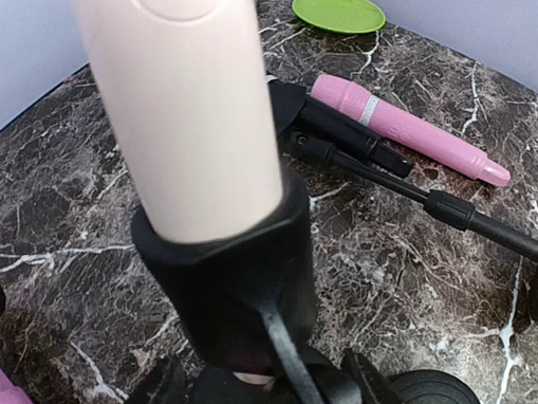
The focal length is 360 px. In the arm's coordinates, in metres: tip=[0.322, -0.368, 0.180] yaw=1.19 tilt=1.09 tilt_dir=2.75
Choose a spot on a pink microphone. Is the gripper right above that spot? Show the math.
Pink microphone: pixel (348, 97)
Where the gripper would land: (262, 373)
Offset right in the picture ≈ 0.096 m
Offset up in the picture ≈ 0.275 m
Picture right, in the arm's axes = (cos(yaw), sin(yaw)) = (cos(1.19), sin(1.19)) = (0.372, 0.928)
Picture up, in the arm's axes = (-sin(yaw), cos(yaw)) = (-0.928, 0.372)
Move = offset right × picture right + offset up × picture up = 0.096 × (0.372, 0.928) + 0.275 × (-0.928, 0.372) = (-0.219, 0.191) m
Target = tip + move = (0.322, -0.368) + (-0.219, 0.191) = (0.103, -0.177) m
Distance to move = √((-0.219)² + 0.191²) = 0.291 m
Lined up (within 0.02 m)? 0.291 ≥ 0.02, so no
